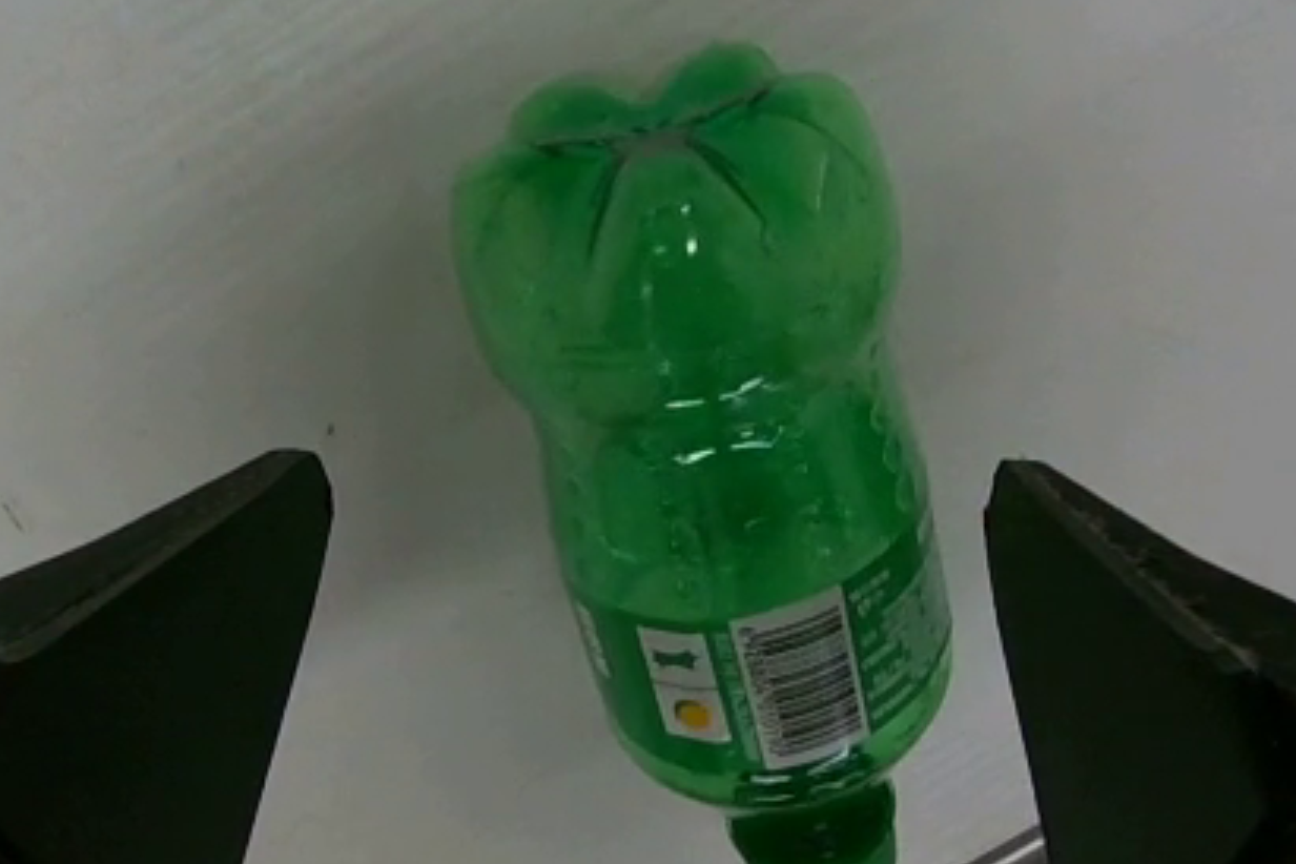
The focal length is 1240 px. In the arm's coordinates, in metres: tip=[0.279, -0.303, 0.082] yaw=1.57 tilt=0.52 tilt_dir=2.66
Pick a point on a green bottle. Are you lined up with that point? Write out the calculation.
Green bottle: at (679, 253)
Going straight down, the gripper lands at: (623, 423)
Error right in the picture ~ 0.008 m
Error up in the picture ~ 0.024 m
Picture right, in the arm's axes = (cos(yaw), sin(yaw)) = (cos(1.57), sin(1.57)) = (0.001, 1.000)
Picture up, in the arm's axes = (-sin(yaw), cos(yaw)) = (-1.000, 0.001)
Move = error right * picture right + error up * picture up = 0.008 * (0.001, 1.000) + 0.024 * (-1.000, 0.001) = (-0.024, 0.008) m
New position = tip + move = (0.279, -0.303) + (-0.024, 0.008) = (0.255, -0.295) m
Distance to move = sqrt((-0.024)**2 + 0.008**2) = 0.025 m
Lined up (within 0.02 m)? 0.025 >= 0.02, so no
